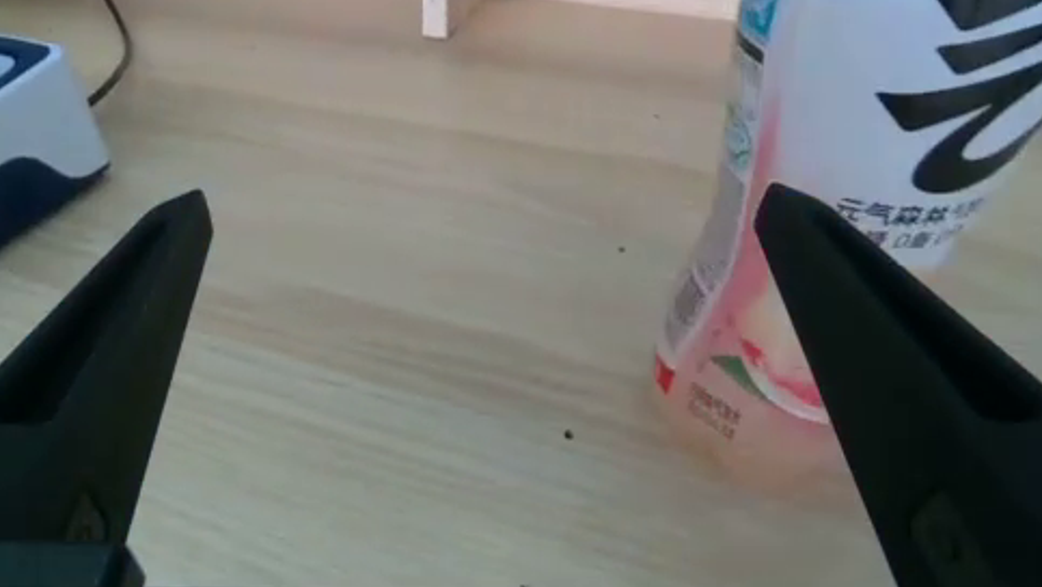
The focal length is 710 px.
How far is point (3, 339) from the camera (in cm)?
27.6
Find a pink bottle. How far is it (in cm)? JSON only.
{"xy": [861, 154], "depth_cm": 14.3}
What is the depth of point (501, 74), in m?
0.450
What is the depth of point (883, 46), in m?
0.131
